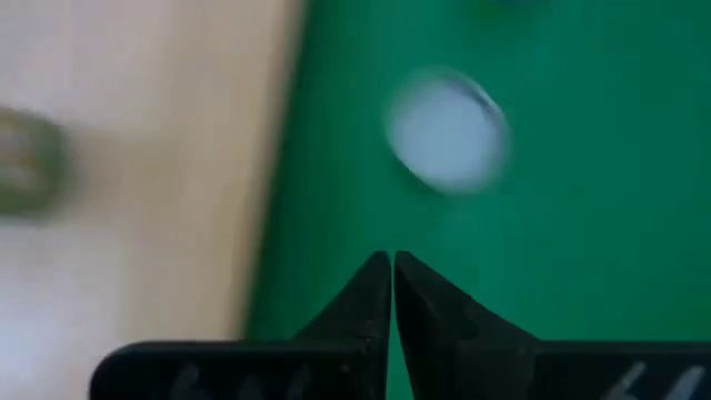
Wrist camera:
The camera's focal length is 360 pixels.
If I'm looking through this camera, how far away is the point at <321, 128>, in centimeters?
~24.7 centimetres
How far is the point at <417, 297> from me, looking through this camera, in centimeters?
~7.5 centimetres
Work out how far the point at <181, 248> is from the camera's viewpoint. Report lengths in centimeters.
~20.7 centimetres
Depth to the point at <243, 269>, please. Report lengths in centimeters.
~20.9 centimetres
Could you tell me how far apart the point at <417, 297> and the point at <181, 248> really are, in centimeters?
~17.4 centimetres
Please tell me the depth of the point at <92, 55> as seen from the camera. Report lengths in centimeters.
~21.0 centimetres
